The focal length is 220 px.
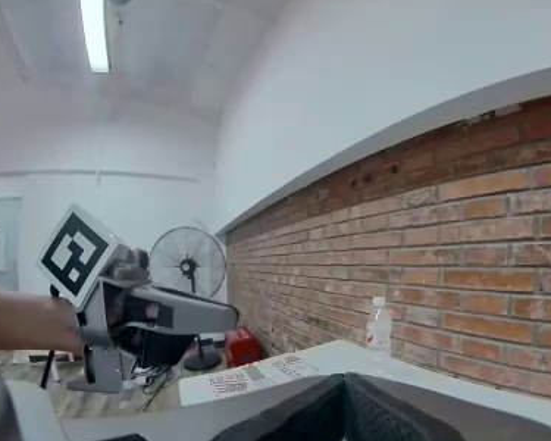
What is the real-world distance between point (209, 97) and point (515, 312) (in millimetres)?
3605

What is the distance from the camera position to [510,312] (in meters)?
0.279

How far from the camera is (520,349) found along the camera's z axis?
9.16 inches

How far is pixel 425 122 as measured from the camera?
478 mm

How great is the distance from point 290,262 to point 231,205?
98.9cm

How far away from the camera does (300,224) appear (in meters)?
1.191

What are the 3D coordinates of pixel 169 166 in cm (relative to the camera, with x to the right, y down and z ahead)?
(-143.5, -73.9, 309.4)

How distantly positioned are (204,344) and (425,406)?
10.724ft

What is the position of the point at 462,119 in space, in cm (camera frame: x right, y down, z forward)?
(43.8, -28.3, 42.2)

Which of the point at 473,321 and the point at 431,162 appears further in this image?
the point at 431,162

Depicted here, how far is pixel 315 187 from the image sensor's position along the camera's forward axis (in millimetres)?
1087

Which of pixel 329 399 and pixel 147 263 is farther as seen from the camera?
pixel 147 263

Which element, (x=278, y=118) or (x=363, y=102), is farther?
(x=278, y=118)

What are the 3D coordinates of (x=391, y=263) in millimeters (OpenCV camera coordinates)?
(361, 130, 623)

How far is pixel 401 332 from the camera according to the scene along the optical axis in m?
0.542

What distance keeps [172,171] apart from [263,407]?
3409 millimetres

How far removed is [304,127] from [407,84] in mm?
509

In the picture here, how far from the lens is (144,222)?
9.425 ft

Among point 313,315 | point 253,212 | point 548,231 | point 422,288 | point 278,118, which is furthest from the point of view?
point 253,212

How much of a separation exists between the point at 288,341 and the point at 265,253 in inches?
25.54

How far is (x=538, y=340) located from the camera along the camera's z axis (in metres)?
0.204

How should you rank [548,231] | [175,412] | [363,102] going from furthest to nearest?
[363,102], [548,231], [175,412]

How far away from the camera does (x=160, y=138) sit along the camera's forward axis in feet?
10.243
